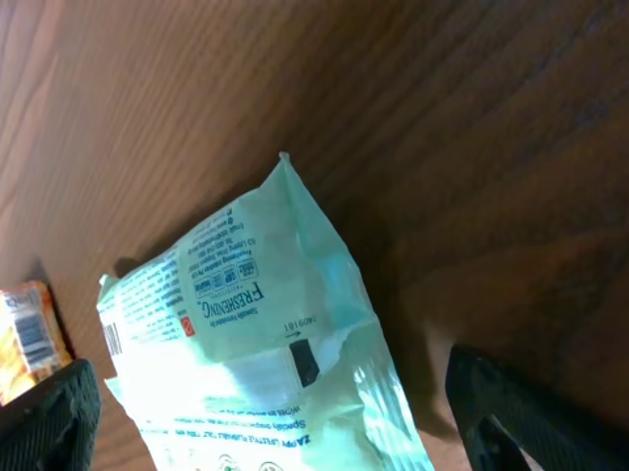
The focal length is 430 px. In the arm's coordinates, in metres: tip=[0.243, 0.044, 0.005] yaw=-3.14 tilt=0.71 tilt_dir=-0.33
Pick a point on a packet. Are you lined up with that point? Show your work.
Packet: pixel (249, 327)
Spot straight below the gripper: (280, 381)
Offset right in the image ≈ -0.010 m
Offset up in the image ≈ 0.011 m
Image right, in the arm's axes = (cos(yaw), sin(yaw)) = (cos(-3.14), sin(-3.14)) = (-1.000, -0.002)
Image up, in the arm's axes = (-sin(yaw), cos(yaw)) = (0.002, -1.000)
Move = offset right · image right + offset up · image up = -0.010 · (-1.000, -0.002) + 0.011 · (0.002, -1.000) = (0.010, -0.011) m
New position = tip + move = (0.243, 0.044) + (0.010, -0.011) = (0.253, 0.033) m
Length of the move = √(0.010² + (-0.011)²) = 0.015 m
Lined up (within 0.02 m)? 0.015 < 0.02, so yes
